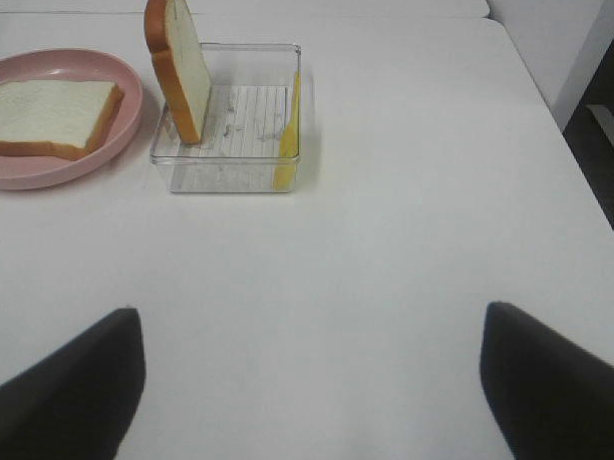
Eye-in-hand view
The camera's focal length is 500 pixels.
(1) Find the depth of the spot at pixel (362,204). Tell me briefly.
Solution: The camera is 0.460 m from the spot at pixel (362,204).
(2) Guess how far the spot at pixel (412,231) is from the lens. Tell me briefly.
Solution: Somewhere near 0.441 m.
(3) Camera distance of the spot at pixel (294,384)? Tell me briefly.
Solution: 0.353 m from the camera.
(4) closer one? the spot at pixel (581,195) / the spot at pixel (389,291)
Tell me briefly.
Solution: Going with the spot at pixel (389,291).
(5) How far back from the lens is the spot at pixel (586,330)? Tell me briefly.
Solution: Looks like 0.381 m.
